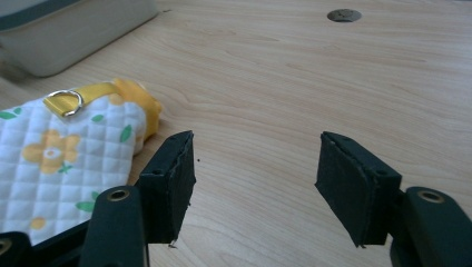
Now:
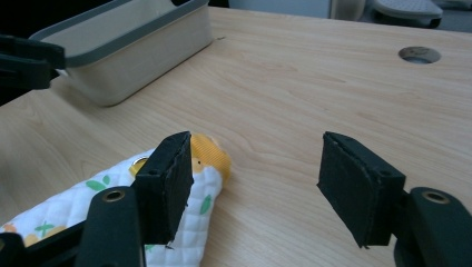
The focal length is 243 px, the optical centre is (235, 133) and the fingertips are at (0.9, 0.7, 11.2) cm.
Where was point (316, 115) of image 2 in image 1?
[249, 68]
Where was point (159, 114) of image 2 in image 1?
[99, 79]
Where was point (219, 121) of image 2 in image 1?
[159, 81]
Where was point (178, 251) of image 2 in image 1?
[97, 174]
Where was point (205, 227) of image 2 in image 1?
[128, 156]
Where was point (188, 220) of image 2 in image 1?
[108, 147]
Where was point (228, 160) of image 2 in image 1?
[158, 105]
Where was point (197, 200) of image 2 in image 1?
[116, 129]
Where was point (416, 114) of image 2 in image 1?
[336, 61]
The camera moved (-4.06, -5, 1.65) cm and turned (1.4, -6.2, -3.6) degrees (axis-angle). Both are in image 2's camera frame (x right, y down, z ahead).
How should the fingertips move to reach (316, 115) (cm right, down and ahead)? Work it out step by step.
Same point in image 1: (249, 68)
Lens distortion: small
Corrected for the turn = (249, 68) rotated by (-1.4, 6.2, 3.6) degrees = (279, 75)
Disparity in y = 75 - 115 = -40 px
Pixels from centre = 75 - 133 = -58 px
Depth = (focal length * move down - pixels from centre * move ahead) / disparity = (243 * (-5) - (-58) * 1.65) / (-40) = (-1215 - (-95.7)) / (-40) = -1119.3 / (-40) = 28.0 cm
Right of the camera = (x - centre x) * depth / focal length = (316 - 235) * 28.0 / 243 = 9.3 cm
Down from the camera = (y - centre y) * depth / focal length = (115 - 133) * 28.0 / 243 = -2.1 cm
From the fingertips = (right, down, depth) - fingertips = (9.3, -2.1, 28.0) - (0.9, 0.7, 11.2) = (8.4, -2.8, 16.8) cm
Is that point where the fingertips would close? no
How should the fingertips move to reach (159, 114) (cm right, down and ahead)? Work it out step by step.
Same point in image 1: (99, 79)
Lens distortion: small
Corrected for the turn = (99, 79) rotated by (-1.4, 6.2, 3.6) degrees = (135, 81)
Disparity in y = 81 - 114 = -33 px
Pixels from centre = 81 - 133 = -52 px
Depth = (focal length * move down - pixels from centre * move ahead) / disparity = (243 * (-5) - (-52) * 1.65) / (-33) = (-1215 - (-85.8)) / (-33) = -1129.2 / (-33) = 34.2 cm
Right of the camera = (x - centre x) * depth / focal length = (159 - 235) * 34.2 / 243 = -10.7 cm
Down from the camera = (y - centre y) * depth / focal length = (114 - 133) * 34.2 / 243 = -2.7 cm
From the fingertips = (right, down, depth) - fingertips = (-10.7, -2.7, 34.2) - (0.9, 0.7, 11.2) = (-11.6, -3.4, 23.0) cm
Is that point where the fingertips would close? no
